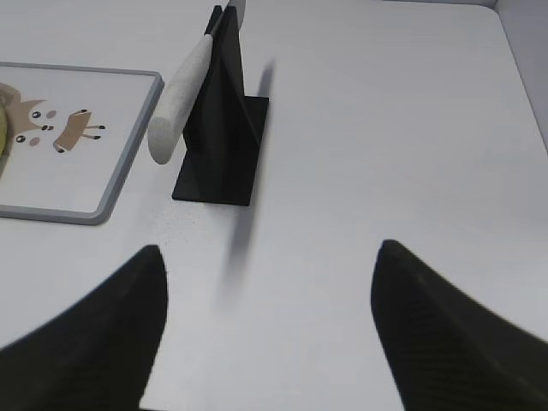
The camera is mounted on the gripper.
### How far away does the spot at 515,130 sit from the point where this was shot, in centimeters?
46.3 cm

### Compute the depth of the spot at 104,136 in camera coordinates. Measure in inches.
18.1 in

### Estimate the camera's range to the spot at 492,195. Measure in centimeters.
41.4 cm

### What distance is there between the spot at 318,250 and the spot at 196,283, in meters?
0.112 m

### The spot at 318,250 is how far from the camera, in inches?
15.0 in

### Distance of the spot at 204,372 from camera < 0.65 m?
yep

